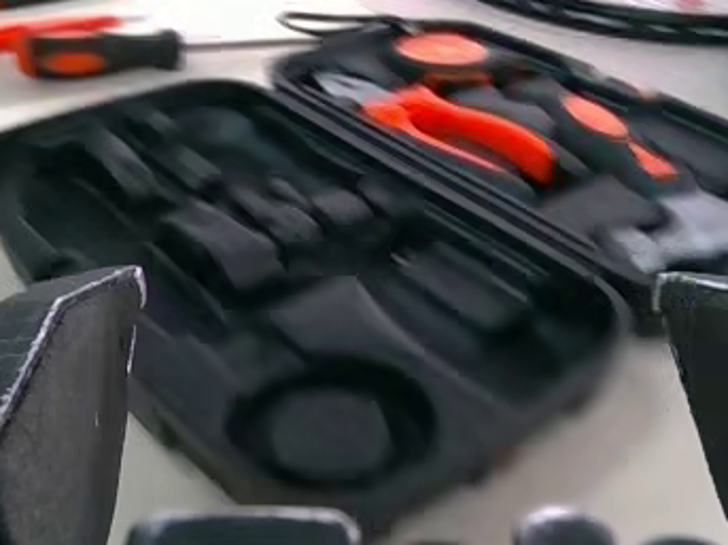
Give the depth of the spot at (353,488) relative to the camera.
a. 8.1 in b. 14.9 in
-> a. 8.1 in
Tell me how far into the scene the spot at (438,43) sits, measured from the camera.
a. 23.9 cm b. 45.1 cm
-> b. 45.1 cm
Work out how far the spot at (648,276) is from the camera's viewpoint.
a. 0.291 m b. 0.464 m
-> a. 0.291 m
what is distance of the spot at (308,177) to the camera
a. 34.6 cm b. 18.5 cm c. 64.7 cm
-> a. 34.6 cm
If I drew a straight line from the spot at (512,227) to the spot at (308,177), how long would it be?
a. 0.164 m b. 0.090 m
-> b. 0.090 m
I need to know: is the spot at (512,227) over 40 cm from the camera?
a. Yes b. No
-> b. No
